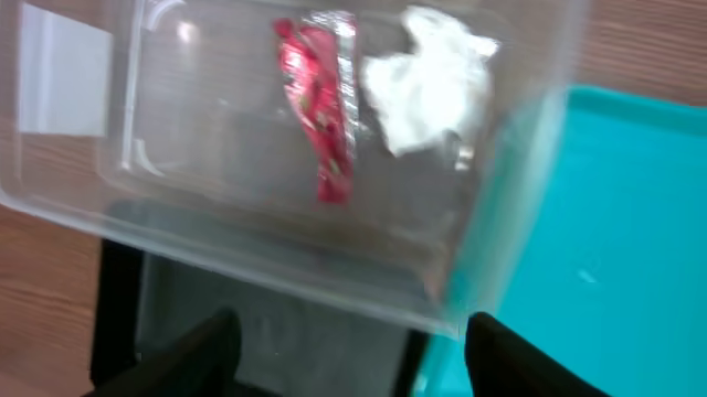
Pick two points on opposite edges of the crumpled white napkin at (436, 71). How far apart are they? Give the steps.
Physical size ≈ 8.6 cm
Edge pixels: (367, 92), (485, 57)
Size in pixels = √((485 - 367)² + (92 - 57)²) = 123 px
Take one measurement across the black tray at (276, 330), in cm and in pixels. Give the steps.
Physical size ≈ 27.6 cm
Edge pixels: (96, 311), (425, 343)
Size in pixels = √((425 - 96)² + (343 - 311)²) = 331 px
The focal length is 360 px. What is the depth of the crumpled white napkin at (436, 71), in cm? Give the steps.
Depth = focal length · physical size / size in pixels = 360 · 8.6 / 123 = 25.2 cm
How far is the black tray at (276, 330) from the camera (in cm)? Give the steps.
Depth = focal length · physical size / size in pixels = 360 · 27.6 / 331 = 30.0 cm
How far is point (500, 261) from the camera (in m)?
0.269
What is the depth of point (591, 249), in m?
0.256
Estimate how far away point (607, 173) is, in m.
0.247
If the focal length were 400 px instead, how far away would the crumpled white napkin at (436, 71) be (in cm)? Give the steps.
Depth = focal length · physical size / size in pixels = 400 · 8.6 / 123 = 28.0 cm
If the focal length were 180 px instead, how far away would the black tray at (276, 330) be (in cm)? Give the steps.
Depth = focal length · physical size / size in pixels = 180 · 27.6 / 331 = 15.0 cm
